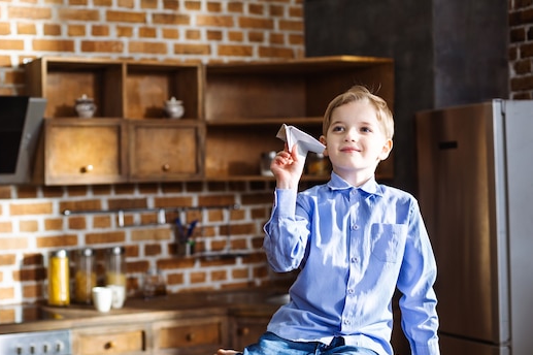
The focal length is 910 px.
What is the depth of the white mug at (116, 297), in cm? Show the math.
Edges: (116, 284), (116, 309)
Actual size ≈ 11.7 cm
Size in pixels = 309 - 284 = 25 px
Depth = focal length · actual size / size in pixels = 910 · 11.7 / 25 = 425.9 cm
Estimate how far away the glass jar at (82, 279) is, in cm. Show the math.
Edges: (84, 248), (84, 304)
Actual size ≈ 27.9 cm
Size in pixels = 304 - 248 = 56 px
Depth = focal length · actual size / size in pixels = 910 · 27.9 / 56 = 453.4 cm
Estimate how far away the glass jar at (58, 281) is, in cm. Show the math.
Edges: (58, 249), (58, 306)
Actual size ≈ 27.5 cm
Size in pixels = 306 - 249 = 57 px
Depth = focal length · actual size / size in pixels = 910 · 27.5 / 57 = 439.0 cm
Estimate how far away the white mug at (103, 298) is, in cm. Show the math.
Edges: (102, 286), (102, 312)
Actual size ≈ 12.1 cm
Size in pixels = 312 - 286 = 26 px
Depth = focal length · actual size / size in pixels = 910 · 12.1 / 26 = 423.5 cm
